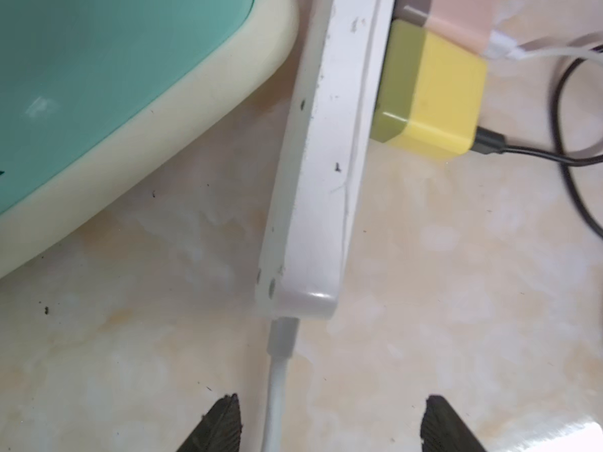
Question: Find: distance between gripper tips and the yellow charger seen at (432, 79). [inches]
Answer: Approximately 4.7 in.

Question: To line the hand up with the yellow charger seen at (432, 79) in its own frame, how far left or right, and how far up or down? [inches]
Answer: 1.7 in right, then 3.0 in up.

